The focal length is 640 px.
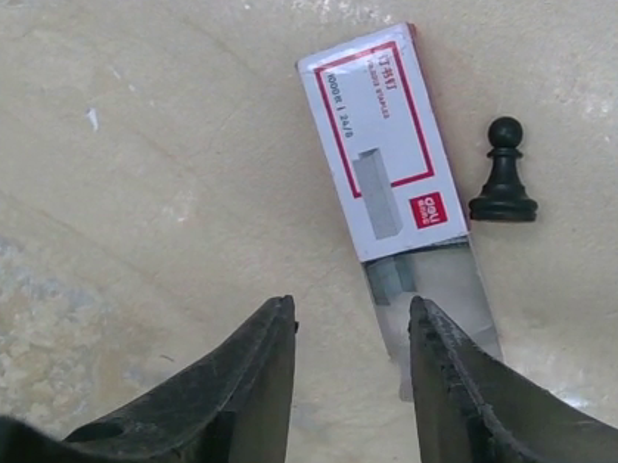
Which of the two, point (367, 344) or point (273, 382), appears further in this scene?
point (367, 344)

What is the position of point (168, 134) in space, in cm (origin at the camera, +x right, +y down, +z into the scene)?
(-5.0, -3.5, 23.4)

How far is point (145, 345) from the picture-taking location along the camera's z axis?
25.5 cm

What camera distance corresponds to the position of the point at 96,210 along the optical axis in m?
0.249

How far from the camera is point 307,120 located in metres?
0.219

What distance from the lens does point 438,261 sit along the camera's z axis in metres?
0.211

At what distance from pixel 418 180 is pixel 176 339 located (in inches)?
4.54

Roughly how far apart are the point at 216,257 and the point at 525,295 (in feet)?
0.364

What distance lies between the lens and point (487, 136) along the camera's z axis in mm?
200

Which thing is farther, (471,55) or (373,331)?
(373,331)

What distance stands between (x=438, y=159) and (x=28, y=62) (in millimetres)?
157

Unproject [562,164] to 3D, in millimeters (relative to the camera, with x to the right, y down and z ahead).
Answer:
(81, -21, 199)

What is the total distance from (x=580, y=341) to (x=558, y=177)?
0.183 feet

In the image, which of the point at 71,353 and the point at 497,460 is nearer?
the point at 497,460

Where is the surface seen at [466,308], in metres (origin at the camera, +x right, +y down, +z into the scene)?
(0.053, 0.026, 0.213)

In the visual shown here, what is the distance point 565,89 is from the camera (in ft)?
0.637

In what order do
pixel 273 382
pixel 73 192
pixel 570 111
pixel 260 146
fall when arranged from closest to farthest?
pixel 273 382
pixel 570 111
pixel 260 146
pixel 73 192

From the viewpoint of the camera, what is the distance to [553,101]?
19.6 centimetres

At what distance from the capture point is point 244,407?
0.084 m

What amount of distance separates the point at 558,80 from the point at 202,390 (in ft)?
0.508

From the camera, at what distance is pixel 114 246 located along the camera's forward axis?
0.819ft

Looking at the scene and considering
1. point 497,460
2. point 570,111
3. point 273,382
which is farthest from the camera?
point 570,111

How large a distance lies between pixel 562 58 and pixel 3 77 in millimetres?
200
